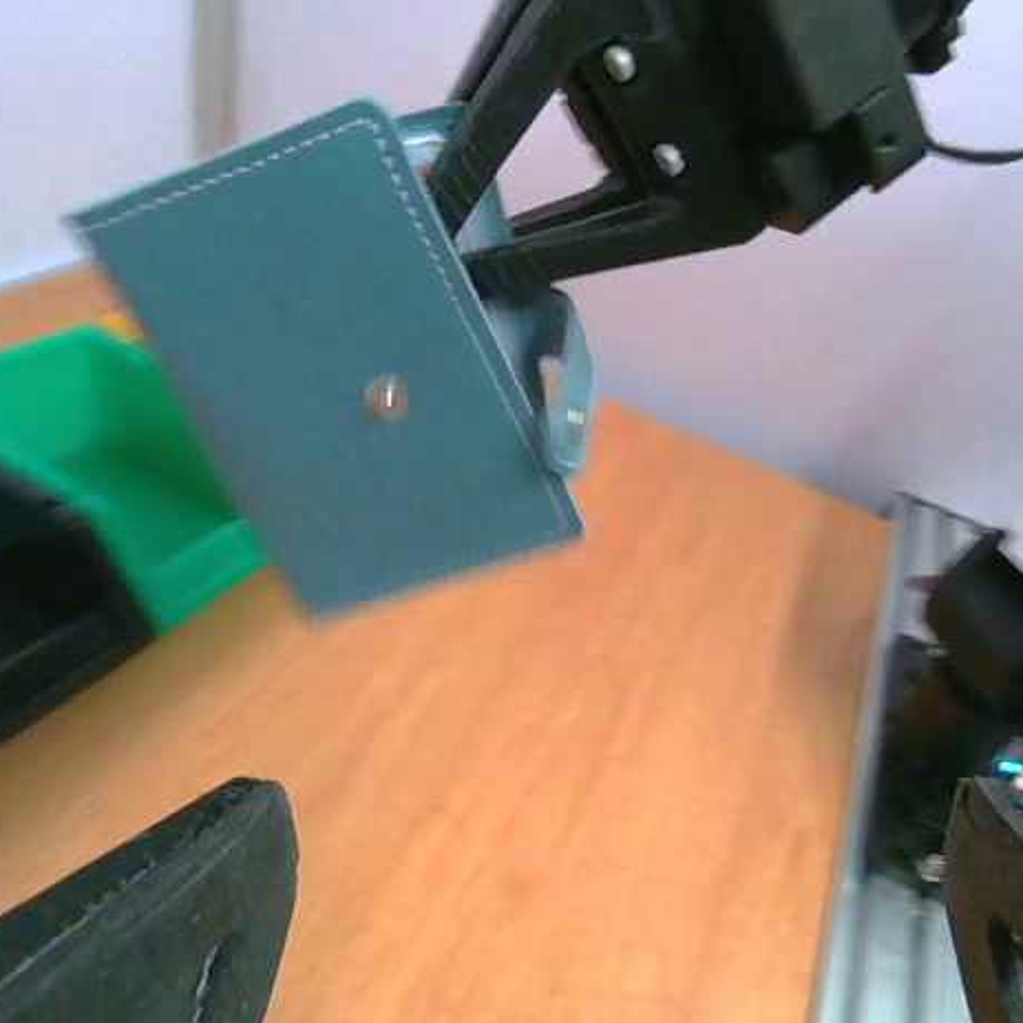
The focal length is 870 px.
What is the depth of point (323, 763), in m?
0.41
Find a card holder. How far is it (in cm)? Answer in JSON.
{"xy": [387, 447], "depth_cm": 18.5}
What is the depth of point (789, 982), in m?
0.39
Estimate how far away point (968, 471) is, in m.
0.75
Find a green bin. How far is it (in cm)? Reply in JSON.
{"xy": [74, 409], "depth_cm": 51.6}
